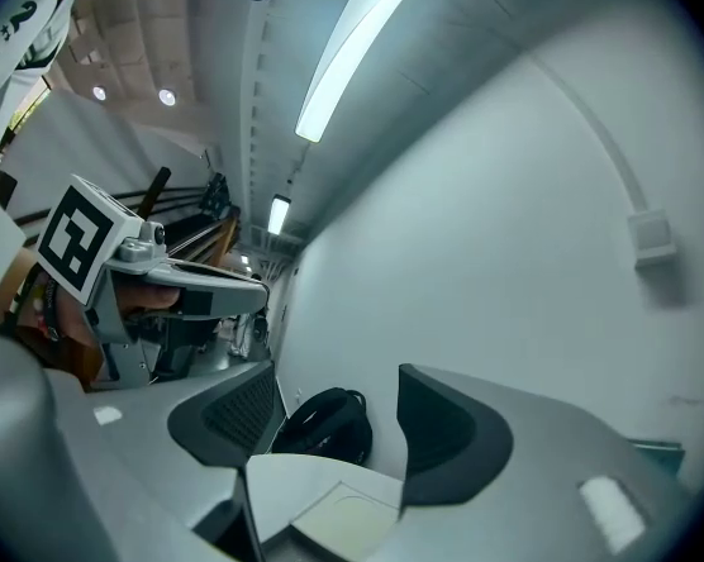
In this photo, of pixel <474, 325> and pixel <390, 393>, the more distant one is pixel <390, 393>.
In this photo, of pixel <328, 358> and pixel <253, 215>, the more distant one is pixel <253, 215>.
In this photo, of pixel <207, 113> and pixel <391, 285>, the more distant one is pixel <207, 113>.
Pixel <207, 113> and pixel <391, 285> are 318.0 centimeters apart.
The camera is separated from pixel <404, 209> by 87.8 centimeters.
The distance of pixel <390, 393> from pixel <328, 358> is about 62.5 centimeters.
